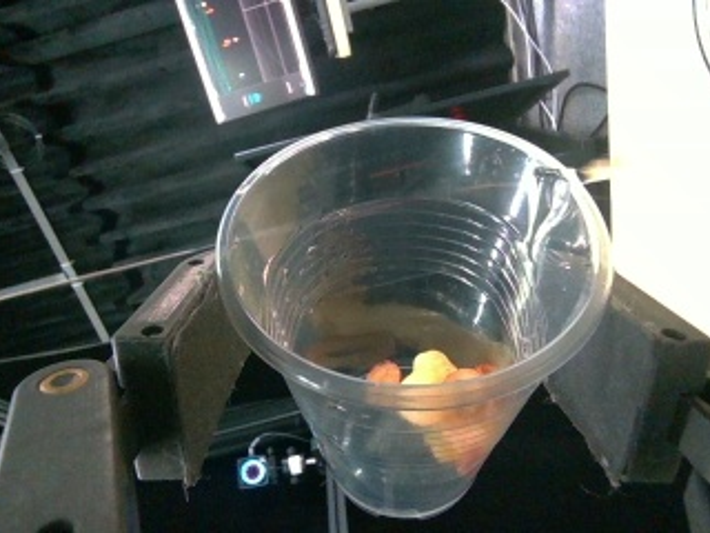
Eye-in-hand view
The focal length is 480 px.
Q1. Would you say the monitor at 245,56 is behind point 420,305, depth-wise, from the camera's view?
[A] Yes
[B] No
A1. [A] Yes

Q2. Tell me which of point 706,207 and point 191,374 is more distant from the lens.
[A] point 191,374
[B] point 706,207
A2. [B] point 706,207

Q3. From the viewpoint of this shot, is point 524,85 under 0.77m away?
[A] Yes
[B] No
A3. [B] No

